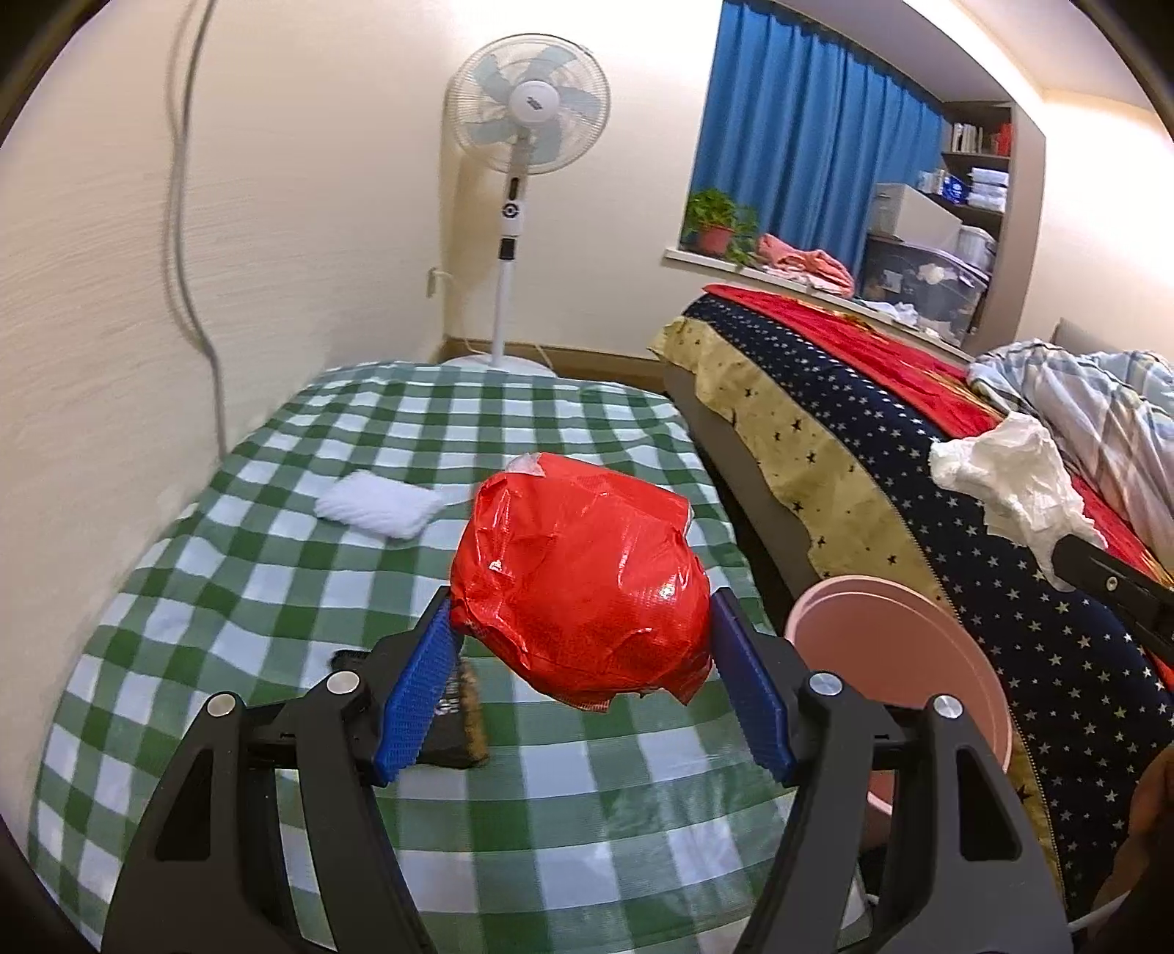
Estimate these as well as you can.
how wide would u say the red bag is
Approx. 6.7 centimeters.
Now determine: the checked cloth at (633,826) or the pink bin, which is farther from the camera?
The pink bin.
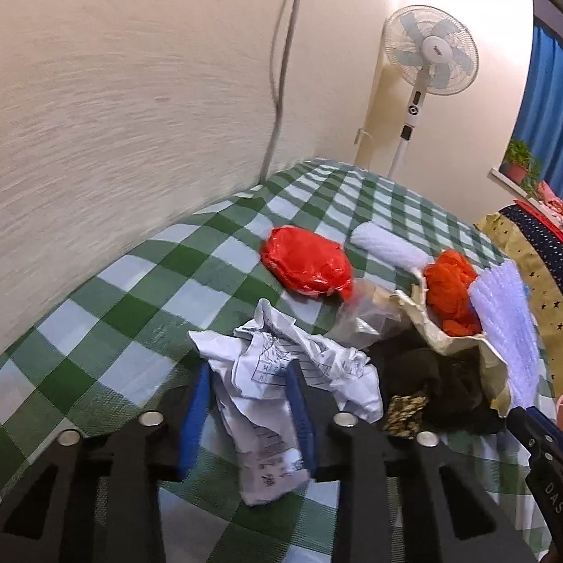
how wide would u say the red plastic bag at (308,263) is
Approx. 7.4 centimeters.
Now determine: the checked cloth or the red plastic bag at (308,263), which is farther from the camera?
The red plastic bag.
